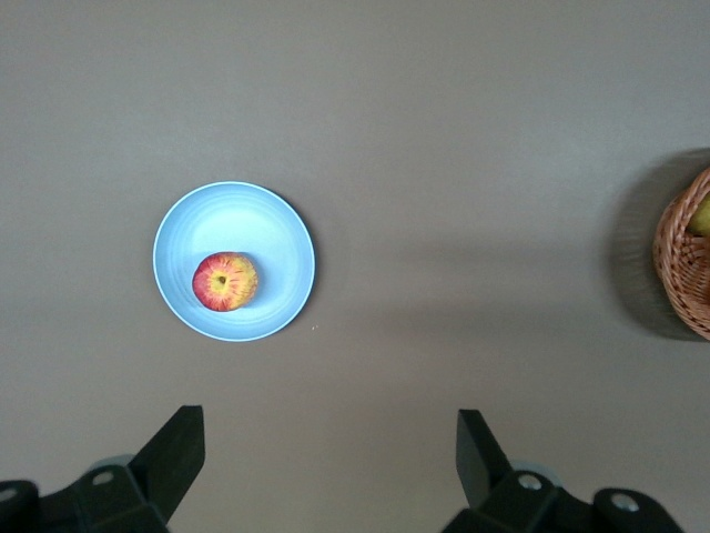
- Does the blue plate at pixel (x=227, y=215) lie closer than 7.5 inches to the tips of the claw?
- no
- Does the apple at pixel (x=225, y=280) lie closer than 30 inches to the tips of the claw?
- yes
